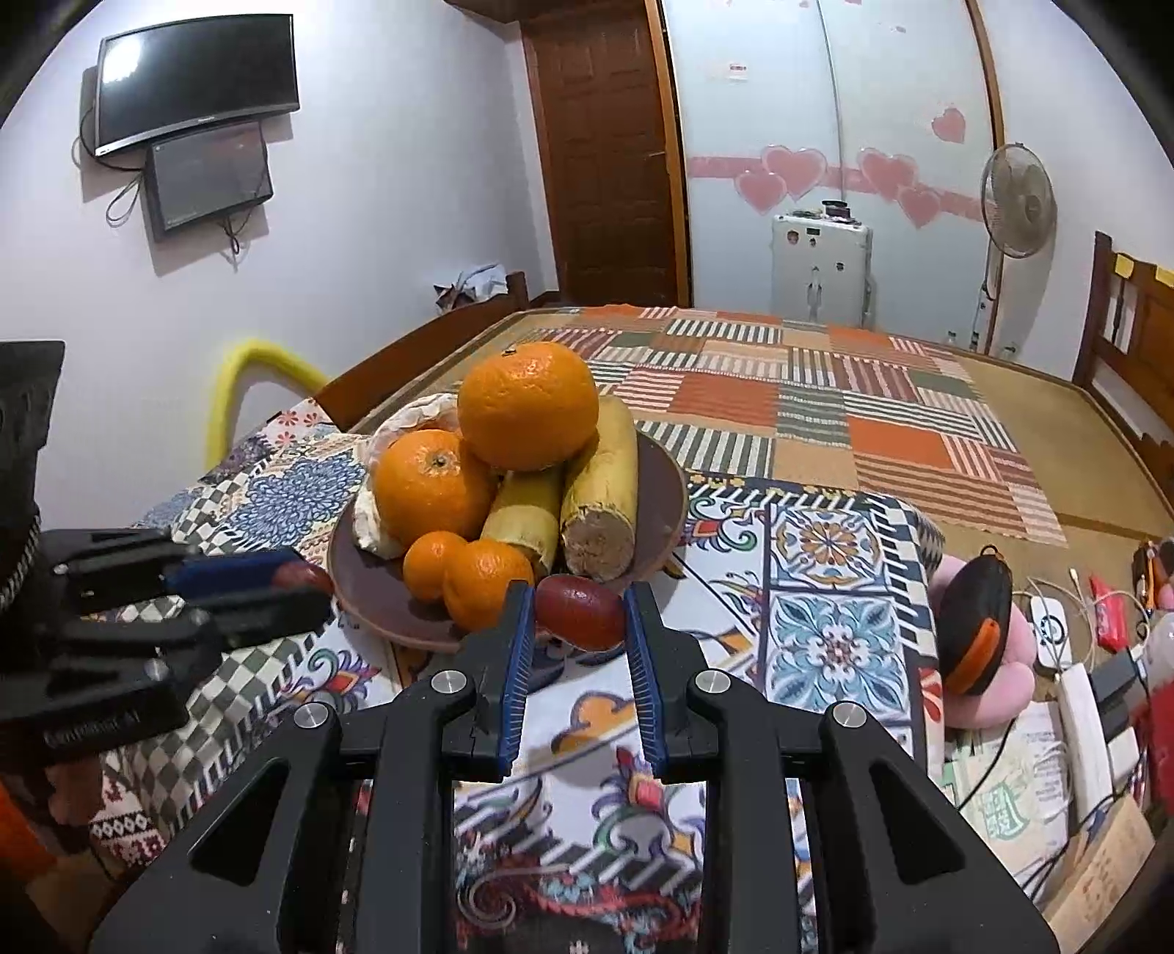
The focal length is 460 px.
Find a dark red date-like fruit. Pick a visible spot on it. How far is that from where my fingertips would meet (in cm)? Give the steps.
Where the fingertips would meet: at (577, 612), depth ≈ 12.9 cm
Dark red date-like fruit: at (580, 610), depth ≈ 11.2 cm
Forward = object depth - fingertip depth = 11.2 - 12.9 = -1.7 cm
Right of the fingertips ≈ 0.1 cm
Down from the fingertips ≈ -0.5 cm
Total distance = √(forward² + right² + down²) = √((-1.7)² + 0.1² + (-0.5)²) = 1.8 cm
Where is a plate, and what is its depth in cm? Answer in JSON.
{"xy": [368, 584], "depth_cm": 20.7}
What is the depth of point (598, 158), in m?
2.156
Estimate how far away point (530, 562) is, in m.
0.183
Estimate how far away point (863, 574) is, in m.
0.189
